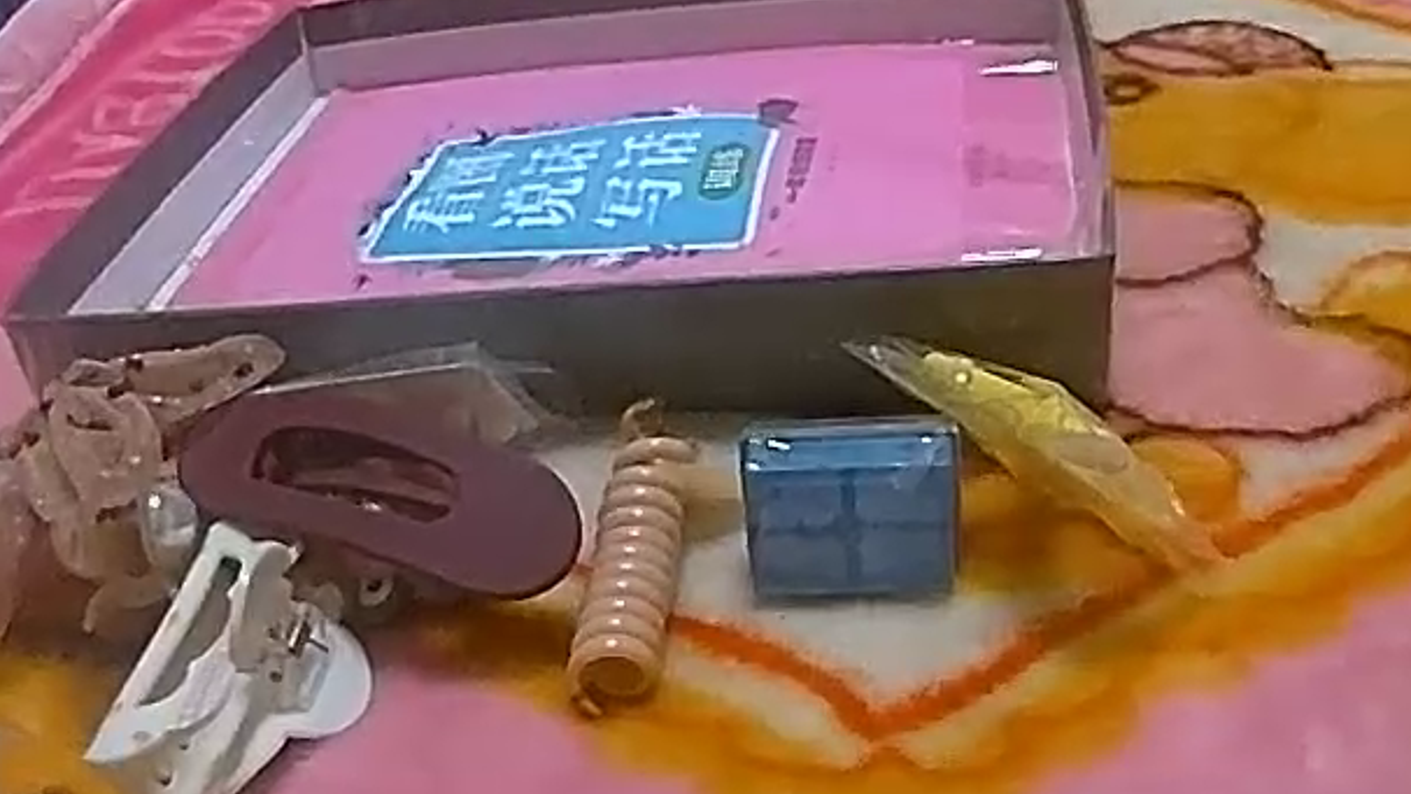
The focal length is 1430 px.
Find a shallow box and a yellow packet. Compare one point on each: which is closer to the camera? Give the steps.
Shallow box: at (601, 345), depth ≈ 33.9 cm
Yellow packet: at (1055, 438), depth ≈ 27.6 cm
Compare the depths: 27.6 < 33.9
Answer: yellow packet
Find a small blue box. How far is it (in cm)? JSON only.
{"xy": [851, 508], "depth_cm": 28.3}
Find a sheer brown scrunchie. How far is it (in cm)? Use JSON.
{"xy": [78, 473], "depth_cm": 27.4}
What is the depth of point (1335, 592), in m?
0.281
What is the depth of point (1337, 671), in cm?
26.3
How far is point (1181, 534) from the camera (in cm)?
28.3
